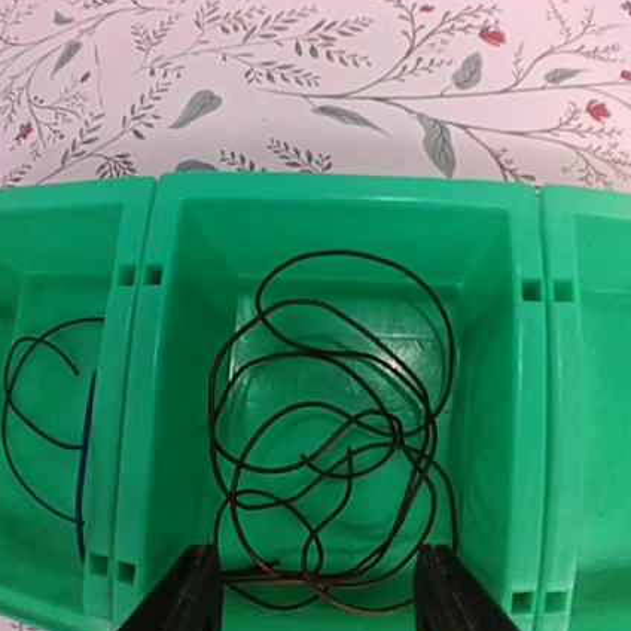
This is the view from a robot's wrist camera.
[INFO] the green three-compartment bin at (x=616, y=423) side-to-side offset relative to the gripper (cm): 13 to the right
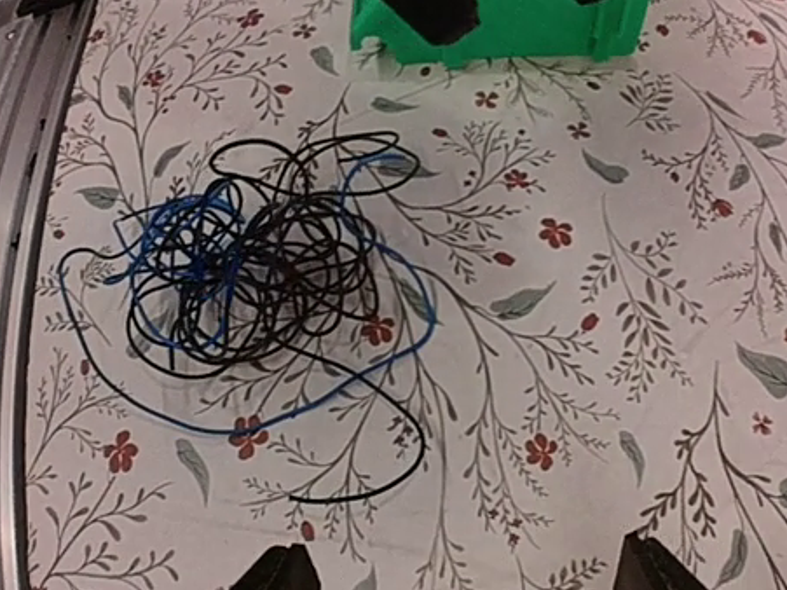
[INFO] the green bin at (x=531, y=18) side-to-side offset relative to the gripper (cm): 4 to the right
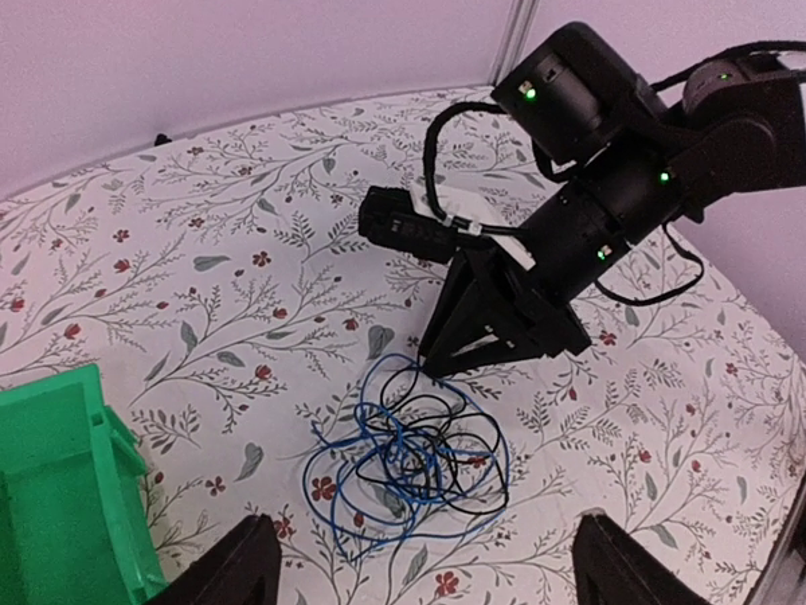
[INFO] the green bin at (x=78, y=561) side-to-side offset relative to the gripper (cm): 21 to the left
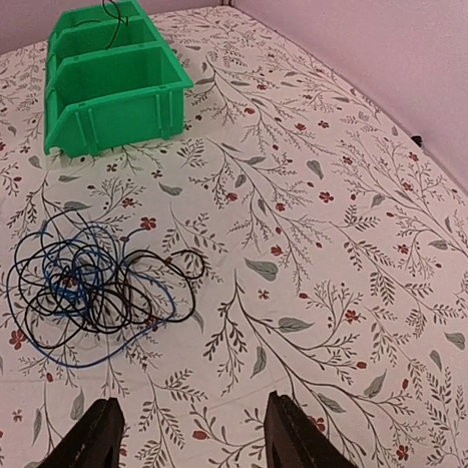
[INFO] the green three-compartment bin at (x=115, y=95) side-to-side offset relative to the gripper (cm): 8 to the left
